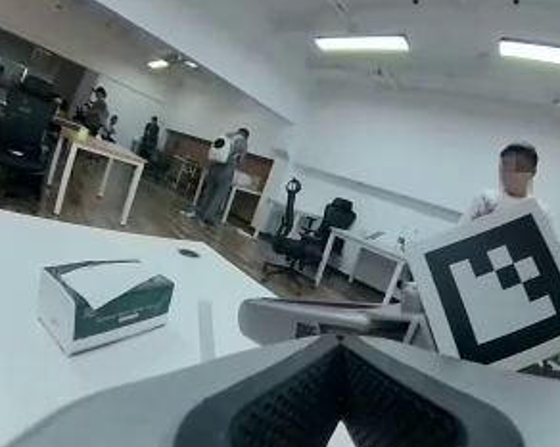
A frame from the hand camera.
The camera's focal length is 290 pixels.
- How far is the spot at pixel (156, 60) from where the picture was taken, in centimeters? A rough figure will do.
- 539 cm
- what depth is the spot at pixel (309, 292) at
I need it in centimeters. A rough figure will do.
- 320 cm
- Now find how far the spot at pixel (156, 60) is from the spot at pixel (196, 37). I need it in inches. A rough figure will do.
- 104 in
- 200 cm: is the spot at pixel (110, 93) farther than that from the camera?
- yes
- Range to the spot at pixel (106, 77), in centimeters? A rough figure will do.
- 496 cm
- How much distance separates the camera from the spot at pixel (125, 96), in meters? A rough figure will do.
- 5.36 m
